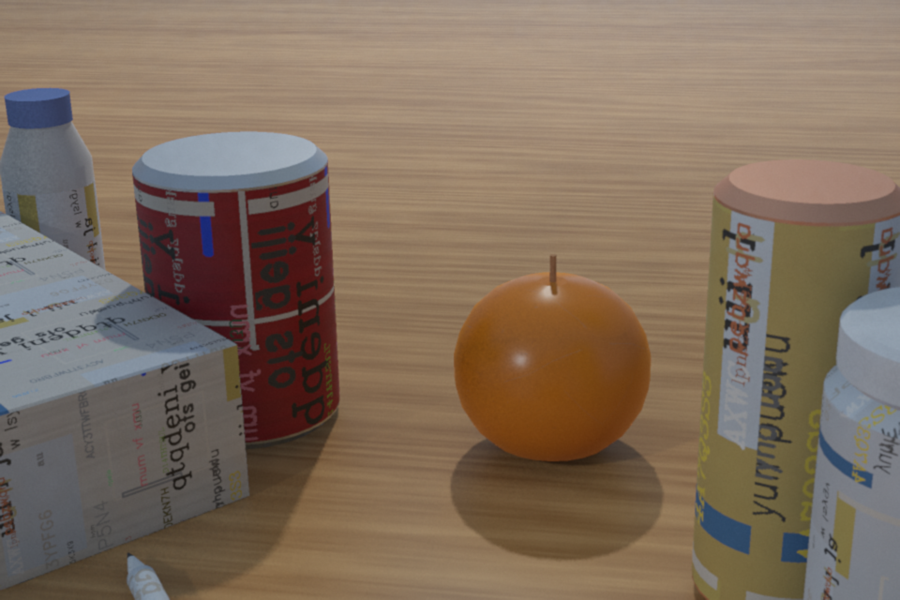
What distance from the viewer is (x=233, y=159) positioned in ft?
1.61

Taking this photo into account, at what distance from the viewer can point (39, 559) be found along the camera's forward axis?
1.401ft

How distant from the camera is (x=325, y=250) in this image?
0.51 metres

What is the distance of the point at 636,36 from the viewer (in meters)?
1.36

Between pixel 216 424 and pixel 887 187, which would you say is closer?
pixel 887 187

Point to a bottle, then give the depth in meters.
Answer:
[50,172], 0.618 meters

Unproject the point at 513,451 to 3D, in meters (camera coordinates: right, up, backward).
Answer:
(0.023, -0.056, -0.483)

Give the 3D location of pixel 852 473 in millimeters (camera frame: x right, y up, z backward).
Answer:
(99, -43, -323)

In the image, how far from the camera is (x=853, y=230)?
345mm

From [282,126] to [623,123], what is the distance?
0.26 meters

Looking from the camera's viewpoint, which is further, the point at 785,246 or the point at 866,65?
the point at 866,65

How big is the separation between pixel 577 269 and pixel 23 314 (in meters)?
0.31

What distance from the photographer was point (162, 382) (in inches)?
17.28

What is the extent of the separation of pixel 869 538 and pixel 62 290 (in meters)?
0.32

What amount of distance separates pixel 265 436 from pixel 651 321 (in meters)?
0.21

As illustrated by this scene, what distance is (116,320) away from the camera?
0.47m

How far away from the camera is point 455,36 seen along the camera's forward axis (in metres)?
1.37

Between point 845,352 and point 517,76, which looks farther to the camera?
point 517,76
